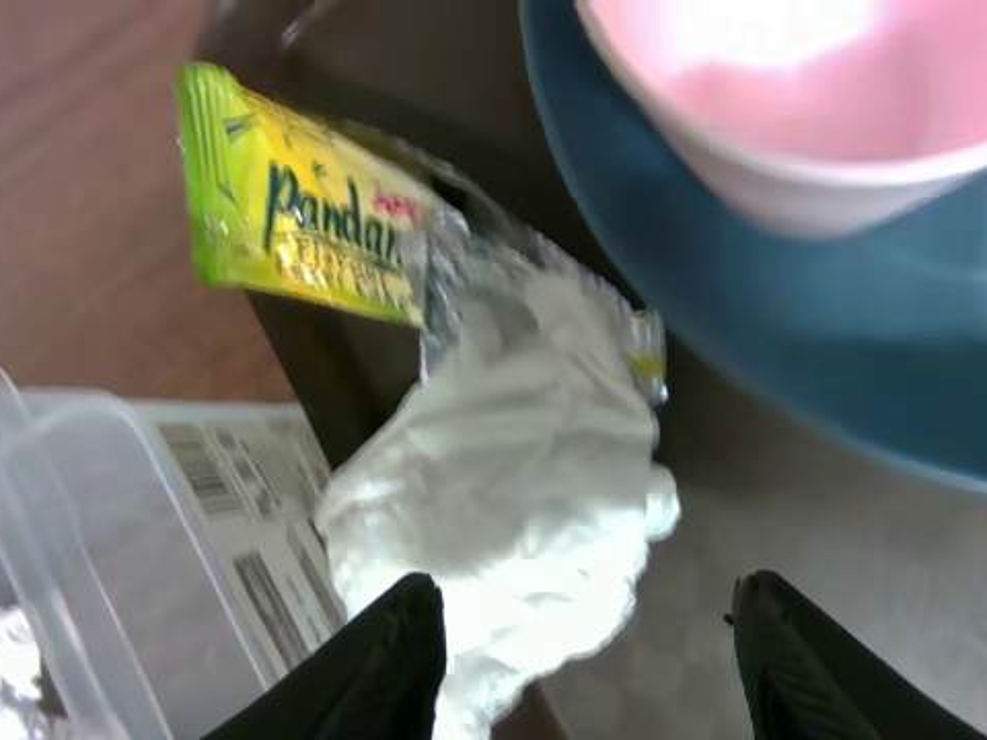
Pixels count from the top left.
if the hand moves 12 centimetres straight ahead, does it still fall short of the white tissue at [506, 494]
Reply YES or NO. NO.
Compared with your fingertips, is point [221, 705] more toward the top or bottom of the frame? Bottom.
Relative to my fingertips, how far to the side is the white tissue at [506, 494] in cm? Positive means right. -1.6
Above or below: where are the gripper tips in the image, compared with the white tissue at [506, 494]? Below.
